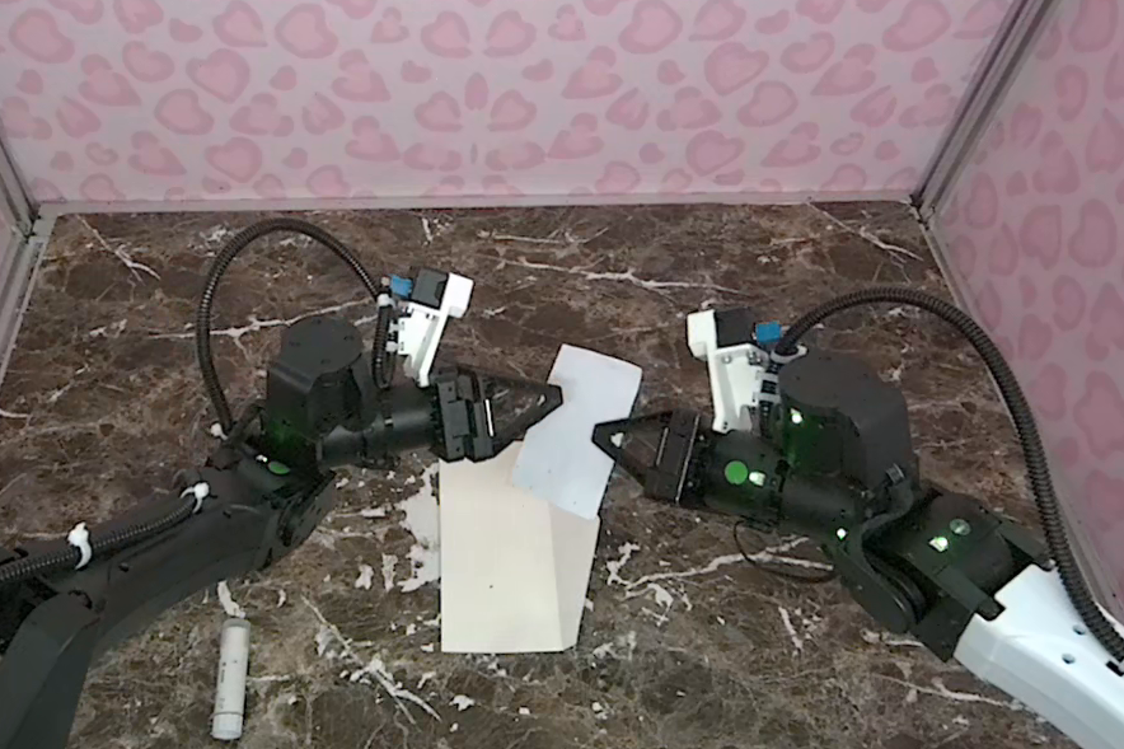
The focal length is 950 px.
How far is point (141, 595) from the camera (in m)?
0.528
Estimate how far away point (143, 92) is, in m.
1.138
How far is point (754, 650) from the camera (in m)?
0.869
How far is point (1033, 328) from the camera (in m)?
1.079
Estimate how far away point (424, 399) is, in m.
0.723
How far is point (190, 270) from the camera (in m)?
1.174
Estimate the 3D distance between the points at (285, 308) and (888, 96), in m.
0.770
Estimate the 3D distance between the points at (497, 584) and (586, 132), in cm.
57.2
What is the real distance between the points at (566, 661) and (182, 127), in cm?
75.5
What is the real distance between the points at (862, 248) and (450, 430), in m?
0.731
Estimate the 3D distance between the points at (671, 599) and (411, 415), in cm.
36.7
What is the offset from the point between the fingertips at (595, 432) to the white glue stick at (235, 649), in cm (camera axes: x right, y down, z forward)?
-30.3, 21.3, 12.0
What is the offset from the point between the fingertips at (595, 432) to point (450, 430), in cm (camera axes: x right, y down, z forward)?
-11.3, -0.7, -3.4
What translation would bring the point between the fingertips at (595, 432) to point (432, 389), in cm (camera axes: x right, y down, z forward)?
-12.6, -3.6, -2.4
